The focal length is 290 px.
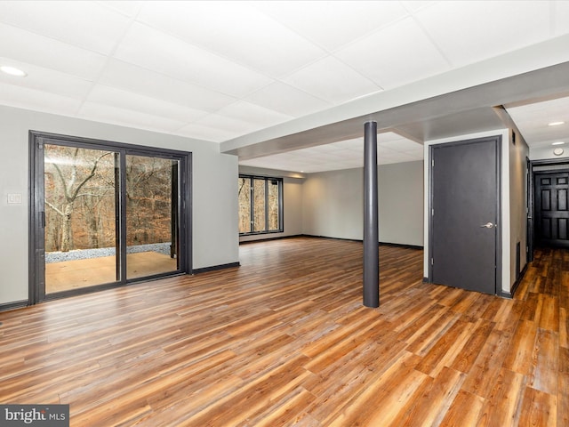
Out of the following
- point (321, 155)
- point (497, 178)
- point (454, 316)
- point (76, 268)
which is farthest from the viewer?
point (321, 155)

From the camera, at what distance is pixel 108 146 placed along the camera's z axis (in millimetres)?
4316

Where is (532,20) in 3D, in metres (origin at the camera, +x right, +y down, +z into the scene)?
(1.61, -1.26, 1.86)

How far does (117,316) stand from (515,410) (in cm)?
374

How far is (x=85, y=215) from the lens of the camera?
4.26 meters

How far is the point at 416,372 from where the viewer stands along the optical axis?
223cm

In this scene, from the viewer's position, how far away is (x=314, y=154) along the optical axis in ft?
23.3

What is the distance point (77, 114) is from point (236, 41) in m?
2.94

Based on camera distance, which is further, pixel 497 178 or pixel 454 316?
pixel 497 178

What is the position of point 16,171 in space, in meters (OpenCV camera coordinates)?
(-3.35, -0.53, 3.58)

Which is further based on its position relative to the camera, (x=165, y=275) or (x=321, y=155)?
(x=321, y=155)

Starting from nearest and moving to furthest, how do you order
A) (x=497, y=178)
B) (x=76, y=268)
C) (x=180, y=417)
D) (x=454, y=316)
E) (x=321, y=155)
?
(x=180, y=417) → (x=454, y=316) → (x=497, y=178) → (x=76, y=268) → (x=321, y=155)

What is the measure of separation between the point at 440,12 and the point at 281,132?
2.66 meters

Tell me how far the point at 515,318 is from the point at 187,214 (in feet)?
16.2

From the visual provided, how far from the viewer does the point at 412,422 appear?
1.72 meters

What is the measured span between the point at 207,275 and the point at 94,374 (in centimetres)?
303

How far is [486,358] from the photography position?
2408 mm

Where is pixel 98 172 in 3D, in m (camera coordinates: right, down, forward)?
(-2.82, -0.63, 4.34)

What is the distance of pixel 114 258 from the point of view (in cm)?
468

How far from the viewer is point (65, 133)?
3.89 m

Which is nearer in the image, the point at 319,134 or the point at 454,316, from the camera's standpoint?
the point at 454,316

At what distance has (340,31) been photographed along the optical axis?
2016 millimetres

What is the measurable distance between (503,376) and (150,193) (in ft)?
16.7
